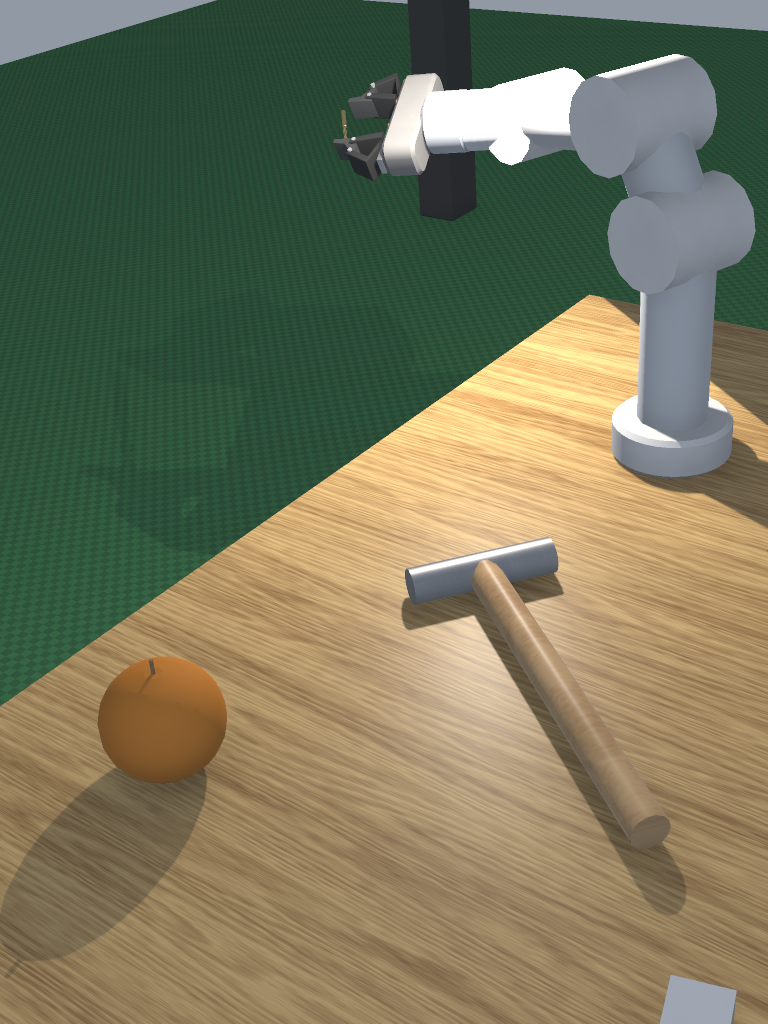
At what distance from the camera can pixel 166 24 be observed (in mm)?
5879

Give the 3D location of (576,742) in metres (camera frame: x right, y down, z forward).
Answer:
(0.117, 0.140, 0.810)

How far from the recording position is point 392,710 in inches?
34.48

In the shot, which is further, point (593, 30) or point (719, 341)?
point (593, 30)

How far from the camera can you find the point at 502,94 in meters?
1.273

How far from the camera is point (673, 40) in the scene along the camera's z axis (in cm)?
496.4

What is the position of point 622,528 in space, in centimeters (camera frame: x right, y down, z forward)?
(18.6, 1.3, 104.1)

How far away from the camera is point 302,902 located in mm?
742

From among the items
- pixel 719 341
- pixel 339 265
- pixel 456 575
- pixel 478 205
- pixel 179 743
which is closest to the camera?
pixel 179 743

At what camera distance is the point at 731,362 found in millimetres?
1273

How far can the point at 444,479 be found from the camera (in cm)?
112.5

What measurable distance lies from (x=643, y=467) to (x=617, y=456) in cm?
3.0

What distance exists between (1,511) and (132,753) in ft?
5.471

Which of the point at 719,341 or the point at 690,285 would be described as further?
the point at 719,341

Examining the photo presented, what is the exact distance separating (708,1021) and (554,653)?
0.968 feet

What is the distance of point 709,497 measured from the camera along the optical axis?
1070 millimetres

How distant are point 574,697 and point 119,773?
0.952 feet

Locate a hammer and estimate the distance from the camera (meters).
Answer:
(547, 672), 0.859 meters
